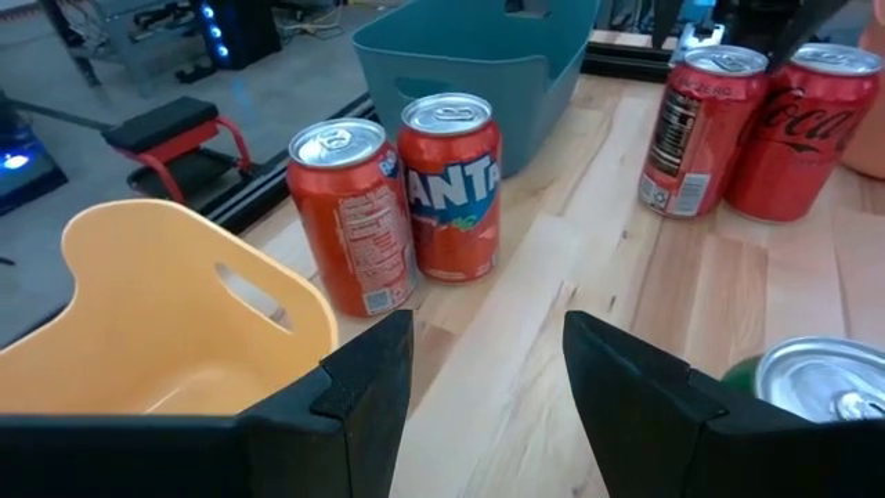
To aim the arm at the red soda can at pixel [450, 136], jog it 0.9 cm left and 3.1 cm up.
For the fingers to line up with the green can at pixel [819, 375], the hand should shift 9.8 cm right.
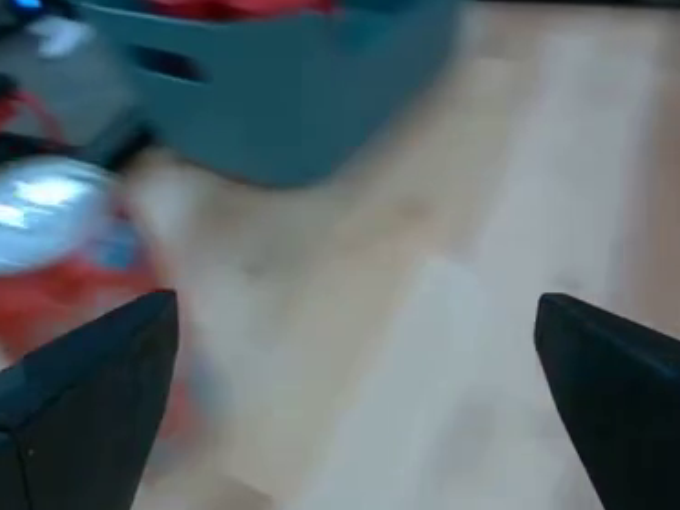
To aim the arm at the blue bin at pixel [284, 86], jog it 2.3 cm left and 1.3 cm up.
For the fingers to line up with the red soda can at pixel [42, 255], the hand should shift 8.9 cm left.
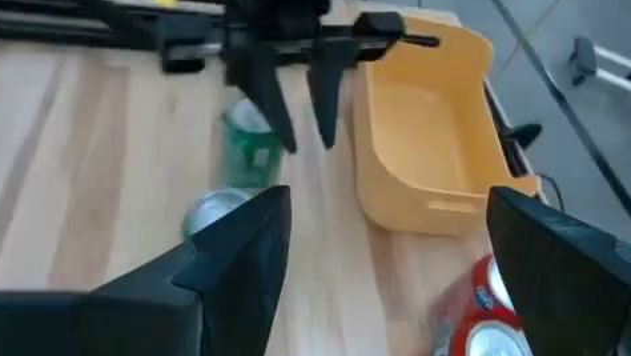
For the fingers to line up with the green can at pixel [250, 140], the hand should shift 10.2 cm left.
